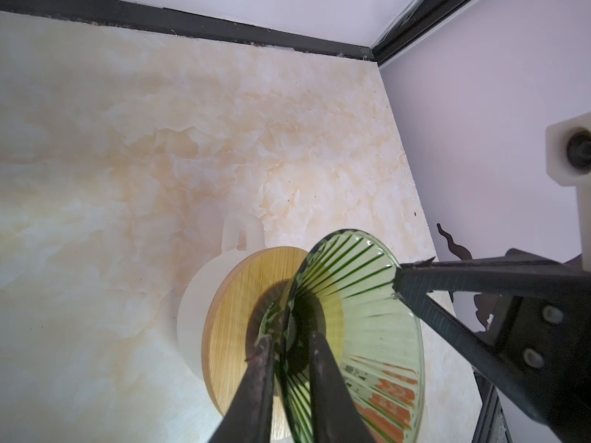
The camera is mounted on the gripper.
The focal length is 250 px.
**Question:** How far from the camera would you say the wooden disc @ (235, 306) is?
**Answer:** It's about 13.5 cm away.

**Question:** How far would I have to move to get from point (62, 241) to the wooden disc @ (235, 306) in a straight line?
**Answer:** Approximately 13.3 cm.

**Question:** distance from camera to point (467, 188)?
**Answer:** Close to 51.1 cm.

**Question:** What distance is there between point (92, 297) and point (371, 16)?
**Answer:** 54.2 cm

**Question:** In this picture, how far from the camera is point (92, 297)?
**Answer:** Its depth is about 17.2 cm.

